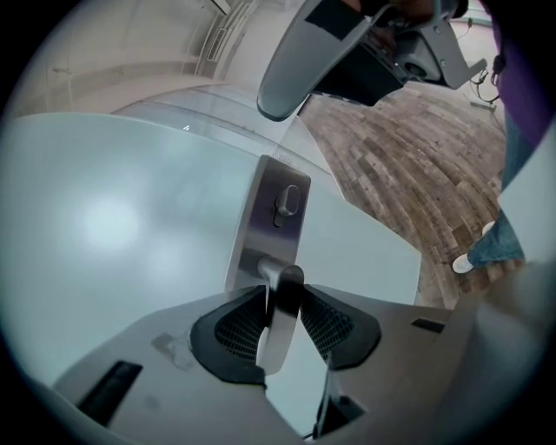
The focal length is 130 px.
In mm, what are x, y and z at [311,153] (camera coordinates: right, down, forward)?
(424, -921, 1636)

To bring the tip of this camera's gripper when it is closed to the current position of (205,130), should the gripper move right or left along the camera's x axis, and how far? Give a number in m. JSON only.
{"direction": "left", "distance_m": 0.585}

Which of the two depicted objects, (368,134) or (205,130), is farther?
(368,134)

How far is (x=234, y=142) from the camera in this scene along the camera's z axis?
0.909 meters

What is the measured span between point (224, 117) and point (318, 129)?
1.978 metres

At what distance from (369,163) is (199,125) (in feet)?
5.158

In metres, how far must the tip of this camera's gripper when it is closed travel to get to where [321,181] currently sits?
1.301

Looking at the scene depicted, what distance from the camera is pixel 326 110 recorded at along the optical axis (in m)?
2.179

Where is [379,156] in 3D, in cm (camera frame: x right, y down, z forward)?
(95.0, -63.0, 101.0)

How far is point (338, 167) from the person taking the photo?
1.509m

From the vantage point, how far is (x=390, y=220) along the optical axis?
81.9 cm

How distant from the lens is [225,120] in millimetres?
1044

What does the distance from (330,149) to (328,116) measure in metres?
0.999

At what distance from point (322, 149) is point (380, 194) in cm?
137.7

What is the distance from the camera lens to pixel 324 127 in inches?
81.88

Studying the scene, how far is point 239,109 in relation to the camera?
1374mm

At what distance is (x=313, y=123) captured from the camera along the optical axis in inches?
101.05

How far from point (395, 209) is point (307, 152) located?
123.3cm

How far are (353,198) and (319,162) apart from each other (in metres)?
0.705

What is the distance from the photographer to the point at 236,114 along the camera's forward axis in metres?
1.243

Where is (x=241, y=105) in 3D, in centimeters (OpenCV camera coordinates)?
(-56.4, -172.4, 153.9)

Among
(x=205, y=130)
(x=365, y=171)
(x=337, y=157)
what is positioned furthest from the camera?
(x=337, y=157)

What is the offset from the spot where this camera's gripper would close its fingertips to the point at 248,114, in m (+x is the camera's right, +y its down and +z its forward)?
(-0.414, -1.458, 1.307)

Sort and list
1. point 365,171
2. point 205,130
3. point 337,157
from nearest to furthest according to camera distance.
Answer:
point 205,130
point 365,171
point 337,157

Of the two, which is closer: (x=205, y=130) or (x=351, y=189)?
(x=205, y=130)

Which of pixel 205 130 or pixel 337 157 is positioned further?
pixel 337 157
